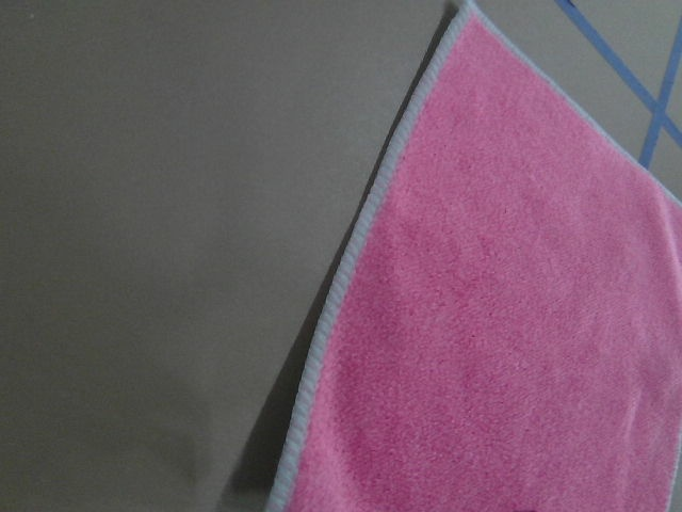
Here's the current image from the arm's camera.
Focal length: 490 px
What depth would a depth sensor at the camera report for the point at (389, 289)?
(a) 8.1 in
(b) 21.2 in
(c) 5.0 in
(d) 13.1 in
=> a
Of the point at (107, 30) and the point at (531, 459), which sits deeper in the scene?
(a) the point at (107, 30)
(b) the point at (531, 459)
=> b
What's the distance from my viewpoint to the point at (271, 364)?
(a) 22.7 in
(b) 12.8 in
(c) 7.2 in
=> c
